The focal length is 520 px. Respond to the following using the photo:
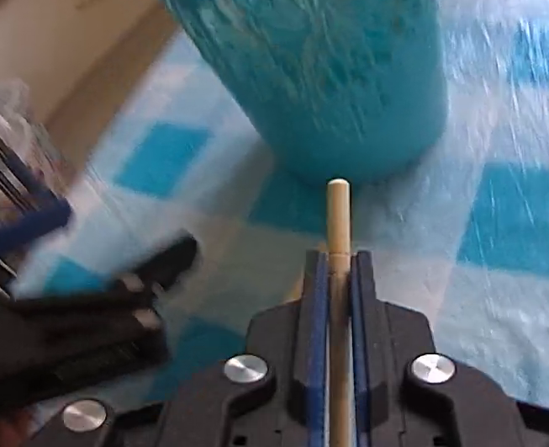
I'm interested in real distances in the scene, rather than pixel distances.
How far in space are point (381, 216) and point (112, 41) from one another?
1.24 metres

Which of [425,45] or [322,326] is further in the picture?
[425,45]

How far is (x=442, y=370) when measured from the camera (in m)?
0.08

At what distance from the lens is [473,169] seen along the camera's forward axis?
227 mm

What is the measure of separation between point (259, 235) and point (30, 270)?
159mm

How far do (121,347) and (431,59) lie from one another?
16.8 cm

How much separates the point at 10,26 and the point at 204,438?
3.958ft

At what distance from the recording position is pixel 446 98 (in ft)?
0.79

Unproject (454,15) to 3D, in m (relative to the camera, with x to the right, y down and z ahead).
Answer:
(0.113, -0.130, 0.293)

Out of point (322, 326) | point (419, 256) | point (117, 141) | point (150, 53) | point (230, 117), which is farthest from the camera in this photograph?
point (150, 53)

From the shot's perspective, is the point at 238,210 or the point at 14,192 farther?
the point at 14,192

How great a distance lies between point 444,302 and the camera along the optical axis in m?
0.20

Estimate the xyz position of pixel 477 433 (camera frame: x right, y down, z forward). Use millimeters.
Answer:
(27, 30, 64)

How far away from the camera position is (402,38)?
0.19m

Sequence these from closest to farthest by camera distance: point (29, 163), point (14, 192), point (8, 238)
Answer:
point (8, 238), point (14, 192), point (29, 163)

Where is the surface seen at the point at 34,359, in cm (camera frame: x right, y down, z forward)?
(-7.6, 4.5, 14.7)

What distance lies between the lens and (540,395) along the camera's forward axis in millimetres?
160

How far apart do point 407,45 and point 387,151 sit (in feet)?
0.18

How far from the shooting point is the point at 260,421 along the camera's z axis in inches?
3.18

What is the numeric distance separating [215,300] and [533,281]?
14.2 centimetres

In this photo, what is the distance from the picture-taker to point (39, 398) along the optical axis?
149 millimetres

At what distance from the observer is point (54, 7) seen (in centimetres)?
108.5

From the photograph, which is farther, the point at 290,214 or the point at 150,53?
the point at 150,53
